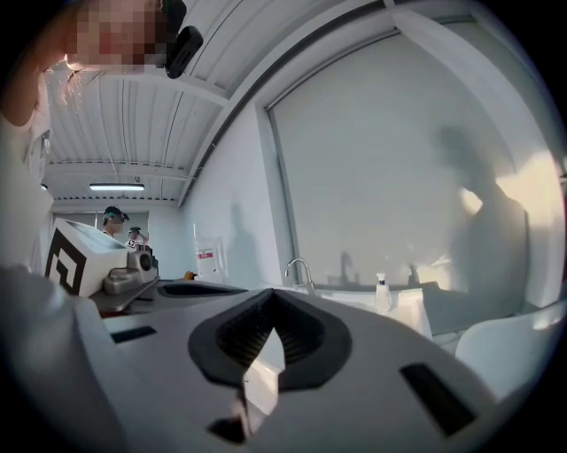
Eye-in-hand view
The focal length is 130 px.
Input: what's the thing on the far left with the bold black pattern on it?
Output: It's a white box-like piece with a black and white square marker on its side.
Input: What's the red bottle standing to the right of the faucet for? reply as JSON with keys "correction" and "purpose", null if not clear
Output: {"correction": "the bottle to the right of the faucet is white, not red", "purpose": null}
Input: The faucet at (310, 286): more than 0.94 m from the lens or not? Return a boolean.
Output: false
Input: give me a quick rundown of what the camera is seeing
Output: It's a fisheye view inside a white room with a corrugated ceiling, looking over a grey gripper body with a black part in the middle. A person with a blurred face leans in at the top left, and other people in caps are in the background. On the right there's a counter with a faucet and a white bottle, below a large pale panel with shadows on it.
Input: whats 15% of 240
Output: 15% of 240 is 36.
